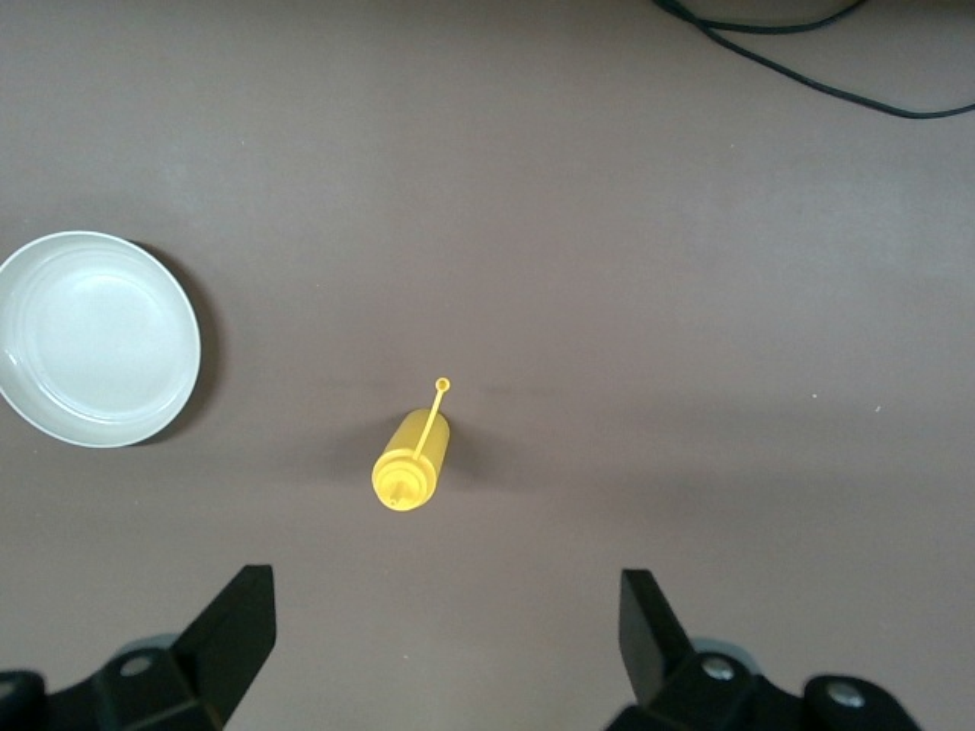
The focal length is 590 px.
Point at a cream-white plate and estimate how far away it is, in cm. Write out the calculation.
Pixel: (99, 334)
Opposite edges: (100, 233), (100, 446)
Size in the image = 446 - 233 = 213 px
Actual size: about 19.9 cm
Depth = focal length * actual size / size in the image = 590 * 19.9 / 213 = 55.1 cm
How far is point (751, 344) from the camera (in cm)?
55.9
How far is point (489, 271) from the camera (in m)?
0.547
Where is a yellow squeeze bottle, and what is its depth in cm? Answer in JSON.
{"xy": [412, 460], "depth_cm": 42.4}
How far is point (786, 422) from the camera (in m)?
0.571
